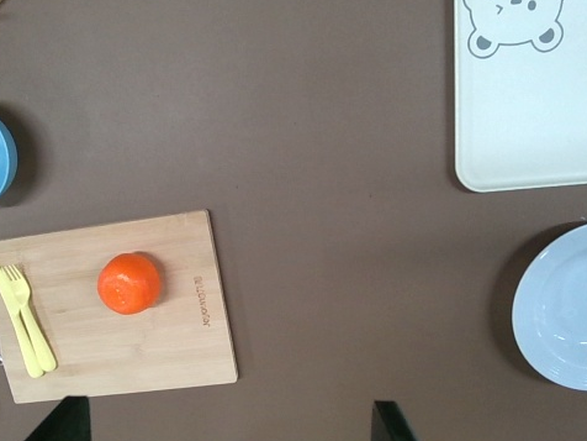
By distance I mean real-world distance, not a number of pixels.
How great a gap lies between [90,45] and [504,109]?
1.648ft

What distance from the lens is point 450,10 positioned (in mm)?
569

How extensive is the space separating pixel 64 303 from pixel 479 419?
1.932 ft

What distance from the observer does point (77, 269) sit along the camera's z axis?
61.2cm

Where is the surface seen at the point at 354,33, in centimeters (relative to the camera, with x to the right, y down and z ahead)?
(7.0, -21.7, 57.4)

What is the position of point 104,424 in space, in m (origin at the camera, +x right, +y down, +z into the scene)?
(-0.277, 0.298, 0.665)

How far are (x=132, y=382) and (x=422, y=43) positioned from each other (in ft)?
1.877

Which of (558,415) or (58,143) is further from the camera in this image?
(558,415)

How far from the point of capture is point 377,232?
2.017 ft

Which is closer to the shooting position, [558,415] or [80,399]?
[80,399]

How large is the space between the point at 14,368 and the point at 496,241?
675mm

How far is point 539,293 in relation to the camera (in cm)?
60.5

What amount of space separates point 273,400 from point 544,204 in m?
0.435

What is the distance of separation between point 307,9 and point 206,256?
32.0 cm

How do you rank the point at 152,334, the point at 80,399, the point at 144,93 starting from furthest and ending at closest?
the point at 152,334 → the point at 144,93 → the point at 80,399

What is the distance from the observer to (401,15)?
0.570 m

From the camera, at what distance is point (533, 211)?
610 mm

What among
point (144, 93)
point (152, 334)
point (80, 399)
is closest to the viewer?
point (80, 399)

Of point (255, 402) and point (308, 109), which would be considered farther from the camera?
point (255, 402)

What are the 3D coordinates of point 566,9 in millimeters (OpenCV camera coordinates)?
(304, -235, 566)

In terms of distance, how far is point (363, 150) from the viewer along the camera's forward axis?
597mm

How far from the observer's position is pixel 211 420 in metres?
0.663

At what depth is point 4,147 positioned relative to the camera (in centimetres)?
54.6
